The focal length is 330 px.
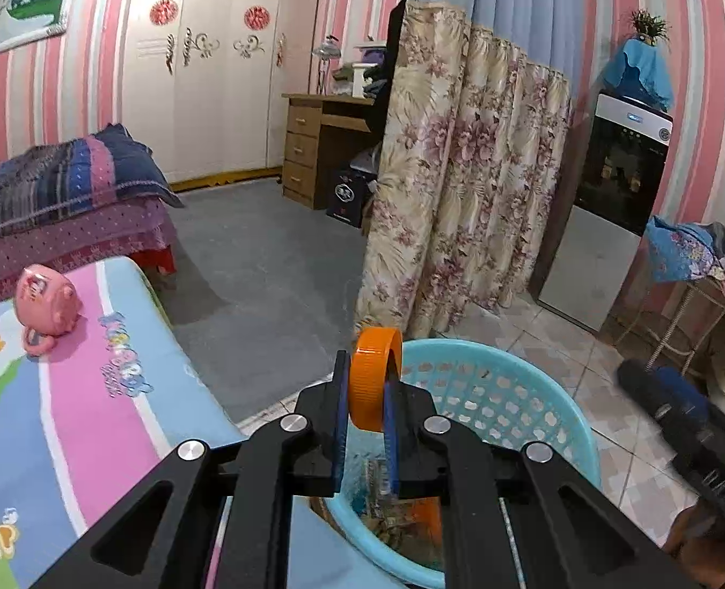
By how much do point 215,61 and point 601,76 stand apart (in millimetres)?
2464

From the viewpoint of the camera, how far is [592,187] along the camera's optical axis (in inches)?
42.22

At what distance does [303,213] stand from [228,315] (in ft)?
3.580

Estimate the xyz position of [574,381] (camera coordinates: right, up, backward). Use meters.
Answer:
(0.758, -0.322, -0.987)

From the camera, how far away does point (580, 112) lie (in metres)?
1.188

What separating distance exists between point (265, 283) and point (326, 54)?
1.580m

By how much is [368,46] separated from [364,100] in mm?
604

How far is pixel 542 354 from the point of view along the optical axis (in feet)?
3.625

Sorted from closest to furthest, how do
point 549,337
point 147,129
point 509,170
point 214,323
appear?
1. point 509,170
2. point 214,323
3. point 549,337
4. point 147,129

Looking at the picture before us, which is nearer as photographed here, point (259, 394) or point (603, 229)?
point (259, 394)

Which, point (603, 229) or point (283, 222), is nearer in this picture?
point (603, 229)

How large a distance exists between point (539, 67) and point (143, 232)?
1.368m

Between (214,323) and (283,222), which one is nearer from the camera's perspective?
(214,323)

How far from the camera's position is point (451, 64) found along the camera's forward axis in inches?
20.78

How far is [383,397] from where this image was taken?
0.328 feet

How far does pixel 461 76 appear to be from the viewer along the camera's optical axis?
0.571 metres

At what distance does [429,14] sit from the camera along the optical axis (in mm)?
485

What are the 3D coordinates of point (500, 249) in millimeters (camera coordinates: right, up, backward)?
(484, 155, -1082)

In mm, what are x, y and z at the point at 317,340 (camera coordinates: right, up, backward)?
(-145, -152, -1071)

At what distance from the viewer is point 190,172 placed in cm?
215.1

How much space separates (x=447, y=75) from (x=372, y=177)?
128.4 centimetres

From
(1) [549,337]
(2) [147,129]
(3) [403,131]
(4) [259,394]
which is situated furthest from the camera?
(2) [147,129]

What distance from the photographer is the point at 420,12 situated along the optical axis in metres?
0.488
